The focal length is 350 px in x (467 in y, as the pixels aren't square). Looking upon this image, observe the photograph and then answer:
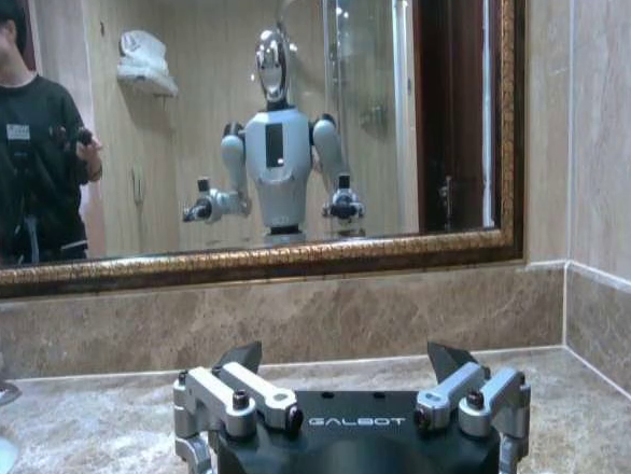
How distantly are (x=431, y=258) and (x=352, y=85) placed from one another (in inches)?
80.33

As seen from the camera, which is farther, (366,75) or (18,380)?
(366,75)

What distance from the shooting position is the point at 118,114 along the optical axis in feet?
7.701

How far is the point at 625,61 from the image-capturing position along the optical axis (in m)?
0.494

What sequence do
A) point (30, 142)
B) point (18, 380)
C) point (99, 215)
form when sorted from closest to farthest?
point (18, 380) < point (30, 142) < point (99, 215)

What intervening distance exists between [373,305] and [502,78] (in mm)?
370

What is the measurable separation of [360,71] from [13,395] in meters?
2.279

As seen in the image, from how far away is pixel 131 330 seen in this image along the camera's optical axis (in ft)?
2.320

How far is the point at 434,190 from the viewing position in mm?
1651

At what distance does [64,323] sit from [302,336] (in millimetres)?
481

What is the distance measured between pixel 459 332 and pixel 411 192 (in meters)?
1.200

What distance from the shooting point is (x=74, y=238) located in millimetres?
1593

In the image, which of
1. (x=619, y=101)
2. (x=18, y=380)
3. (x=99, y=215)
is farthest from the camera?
(x=99, y=215)

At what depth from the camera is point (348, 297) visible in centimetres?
66.8

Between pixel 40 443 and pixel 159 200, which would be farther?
pixel 159 200

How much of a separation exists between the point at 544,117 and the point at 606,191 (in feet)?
0.469

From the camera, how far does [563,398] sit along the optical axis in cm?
48.0

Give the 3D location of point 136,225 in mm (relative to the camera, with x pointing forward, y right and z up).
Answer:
(2404, -1212, 57)

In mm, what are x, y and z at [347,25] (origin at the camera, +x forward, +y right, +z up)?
(2429, 222, 1104)

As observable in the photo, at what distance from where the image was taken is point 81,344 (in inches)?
28.24

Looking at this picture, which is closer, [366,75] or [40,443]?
[40,443]

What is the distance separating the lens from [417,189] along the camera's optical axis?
1.700 meters

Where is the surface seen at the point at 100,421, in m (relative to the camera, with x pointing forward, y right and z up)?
(0.578, -0.350, -0.226)
